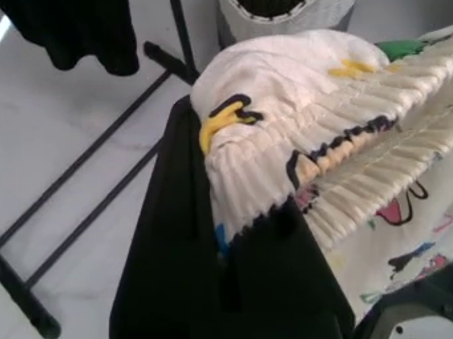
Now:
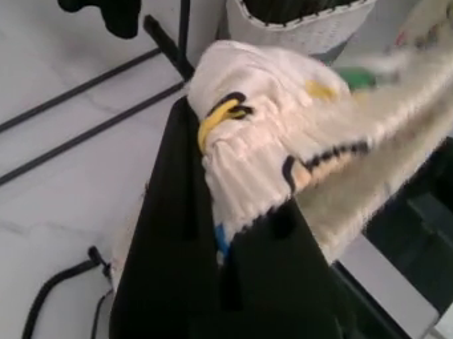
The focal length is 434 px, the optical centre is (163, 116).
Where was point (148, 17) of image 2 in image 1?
[146, 45]
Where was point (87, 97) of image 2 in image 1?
[114, 142]
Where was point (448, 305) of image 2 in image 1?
out of view
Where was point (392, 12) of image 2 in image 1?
out of view
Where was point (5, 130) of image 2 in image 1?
[47, 201]
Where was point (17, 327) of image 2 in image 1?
out of view
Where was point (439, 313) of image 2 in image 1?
out of view
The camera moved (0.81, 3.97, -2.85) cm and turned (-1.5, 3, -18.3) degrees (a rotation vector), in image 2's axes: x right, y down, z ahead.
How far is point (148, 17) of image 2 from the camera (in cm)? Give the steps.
In image 1: (146, 45)
Lens distortion: small
Corrected for the turn = (146, 45) rotated by (1.5, -3, 18.3) degrees = (149, 28)
Shift in y = 28 - 17 = 11 px
Pixels from centre = 28 - 116 = -88 px
Depth = (focal length · move down - pixels from centre · move ahead) / shift = (434 · 3.97 - (-88) · (-2.85)) / 11 = (1722.98 - 250.8) / 11 = 1472.18 / 11 = 133.8 cm
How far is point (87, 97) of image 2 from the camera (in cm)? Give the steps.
In image 1: (114, 142)
Lens distortion: small
Corrected for the turn = (114, 142) rotated by (1.5, -3, 18.3) degrees = (87, 111)
Shift in y = 111 - 97 = 14 px
Pixels from centre = 111 - 116 = -5 px
Depth = (focal length · move down - pixels from centre · move ahead) / shift = (434 · 3.97 - (-5) · (-2.85)) / 14 = (1722.98 - 14.25) / 14 = 1708.73 / 14 = 122.1 cm
